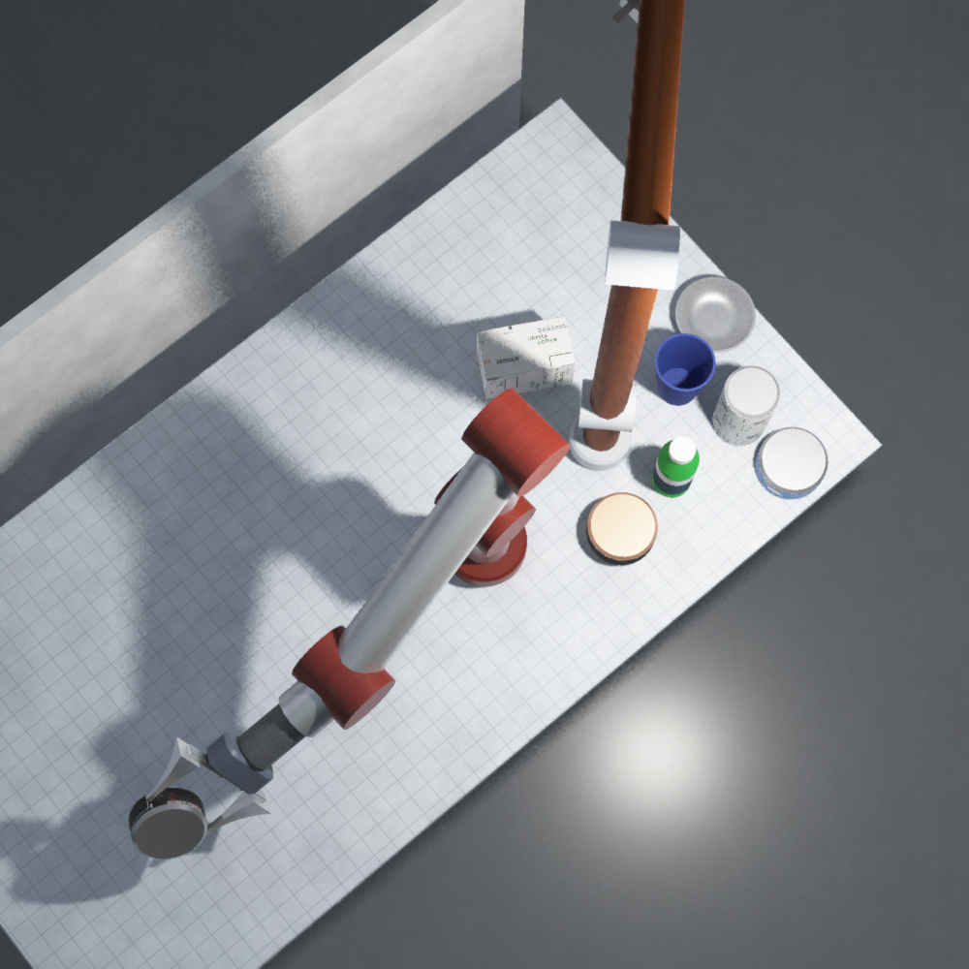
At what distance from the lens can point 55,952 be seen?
217.6 cm

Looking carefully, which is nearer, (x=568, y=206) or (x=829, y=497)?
(x=568, y=206)

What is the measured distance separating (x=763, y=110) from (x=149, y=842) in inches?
66.16

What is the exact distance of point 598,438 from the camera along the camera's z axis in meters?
2.248

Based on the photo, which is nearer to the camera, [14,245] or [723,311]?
[723,311]

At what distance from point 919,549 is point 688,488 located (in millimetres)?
775

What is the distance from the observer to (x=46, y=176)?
3.115 m

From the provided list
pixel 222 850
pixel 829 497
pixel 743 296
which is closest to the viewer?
pixel 222 850

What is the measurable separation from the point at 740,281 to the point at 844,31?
489 mm

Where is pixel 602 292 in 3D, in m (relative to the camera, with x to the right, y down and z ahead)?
(0.149, -0.243, 2.388)

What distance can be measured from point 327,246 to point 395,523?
46.6cm

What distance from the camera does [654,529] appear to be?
2272 millimetres

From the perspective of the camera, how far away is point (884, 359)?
9.959 ft

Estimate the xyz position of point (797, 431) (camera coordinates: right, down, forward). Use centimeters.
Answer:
(38.3, -6.4, 230.4)

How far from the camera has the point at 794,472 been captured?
2291 millimetres

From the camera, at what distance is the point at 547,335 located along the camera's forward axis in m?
2.290

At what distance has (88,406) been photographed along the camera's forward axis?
8.013ft
